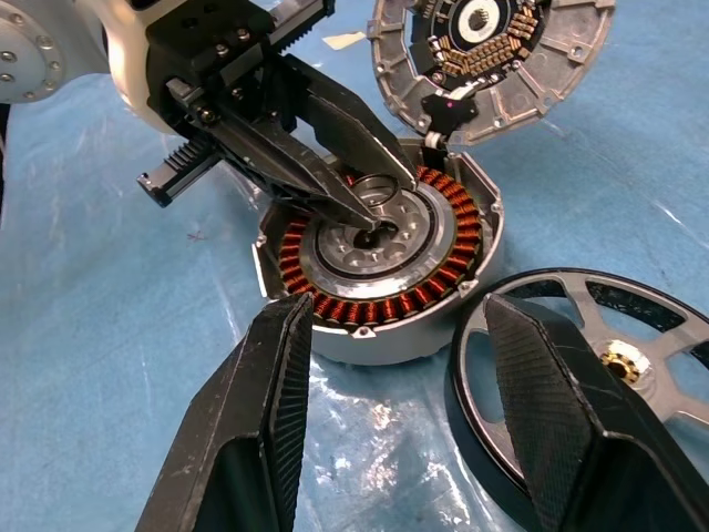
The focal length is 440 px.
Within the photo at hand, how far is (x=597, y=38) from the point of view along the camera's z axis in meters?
0.141

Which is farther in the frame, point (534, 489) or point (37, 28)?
point (37, 28)

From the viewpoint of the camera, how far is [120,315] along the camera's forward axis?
0.210 metres

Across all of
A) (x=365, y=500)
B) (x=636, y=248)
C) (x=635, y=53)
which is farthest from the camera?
(x=635, y=53)

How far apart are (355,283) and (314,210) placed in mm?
32

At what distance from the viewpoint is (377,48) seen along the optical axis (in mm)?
186

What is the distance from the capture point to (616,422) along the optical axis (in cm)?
6.0

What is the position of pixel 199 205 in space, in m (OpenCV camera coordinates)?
(-0.083, -0.035, 0.246)

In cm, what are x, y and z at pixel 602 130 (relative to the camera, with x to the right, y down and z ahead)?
(11.9, -6.5, 20.3)

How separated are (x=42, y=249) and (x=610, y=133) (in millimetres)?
315

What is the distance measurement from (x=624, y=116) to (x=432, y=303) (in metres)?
0.148

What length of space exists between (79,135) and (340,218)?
0.292 metres

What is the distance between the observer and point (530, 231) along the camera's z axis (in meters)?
0.179

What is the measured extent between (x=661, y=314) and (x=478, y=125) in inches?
3.56

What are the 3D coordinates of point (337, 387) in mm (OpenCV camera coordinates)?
(-4, 43, 159)

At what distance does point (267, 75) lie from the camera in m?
0.168

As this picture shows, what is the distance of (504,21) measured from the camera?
0.528ft

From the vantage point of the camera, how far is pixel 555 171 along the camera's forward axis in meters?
0.195

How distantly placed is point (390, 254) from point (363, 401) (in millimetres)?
52

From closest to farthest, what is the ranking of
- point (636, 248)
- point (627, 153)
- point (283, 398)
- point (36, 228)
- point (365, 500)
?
point (283, 398), point (365, 500), point (636, 248), point (627, 153), point (36, 228)

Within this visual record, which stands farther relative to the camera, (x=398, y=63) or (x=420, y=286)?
(x=398, y=63)

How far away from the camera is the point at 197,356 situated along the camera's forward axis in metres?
0.184

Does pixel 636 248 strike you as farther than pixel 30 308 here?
No
